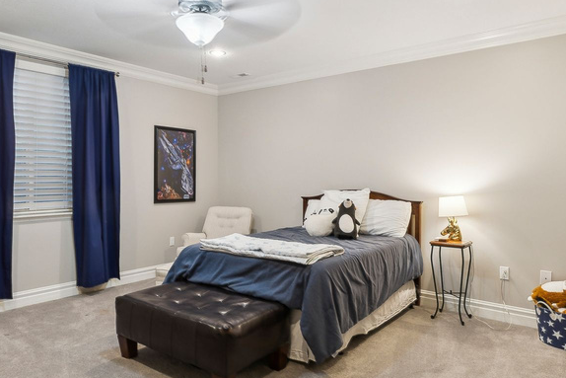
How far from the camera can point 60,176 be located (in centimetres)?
419

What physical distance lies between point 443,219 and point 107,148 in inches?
137

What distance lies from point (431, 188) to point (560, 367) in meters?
1.79

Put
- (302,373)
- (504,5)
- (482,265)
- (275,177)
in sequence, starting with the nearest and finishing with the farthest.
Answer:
(302,373)
(504,5)
(482,265)
(275,177)

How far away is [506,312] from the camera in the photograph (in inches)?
152

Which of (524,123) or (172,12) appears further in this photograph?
(524,123)

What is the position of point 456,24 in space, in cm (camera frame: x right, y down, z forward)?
(140, -135, 362)

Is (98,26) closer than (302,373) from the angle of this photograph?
No

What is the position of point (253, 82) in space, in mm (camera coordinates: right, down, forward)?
(-390, -1359, 5426)

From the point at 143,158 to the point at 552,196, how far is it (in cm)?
405

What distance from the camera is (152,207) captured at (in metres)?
5.05

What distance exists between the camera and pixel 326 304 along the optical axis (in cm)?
270

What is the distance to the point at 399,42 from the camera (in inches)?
161

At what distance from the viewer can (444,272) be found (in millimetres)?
4195

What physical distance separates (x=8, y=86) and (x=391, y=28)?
3411mm

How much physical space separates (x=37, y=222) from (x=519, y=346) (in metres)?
4.24

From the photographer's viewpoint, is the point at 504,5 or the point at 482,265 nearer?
the point at 504,5

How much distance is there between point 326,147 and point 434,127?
1.18m

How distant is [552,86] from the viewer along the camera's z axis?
3648mm

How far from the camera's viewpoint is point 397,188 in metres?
4.44

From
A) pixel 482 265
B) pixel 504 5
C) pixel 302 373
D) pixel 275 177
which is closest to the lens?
pixel 302 373

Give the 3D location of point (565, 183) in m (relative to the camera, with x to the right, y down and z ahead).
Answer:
(2.23, -0.05, 3.60)

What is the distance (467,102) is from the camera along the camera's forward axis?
159 inches
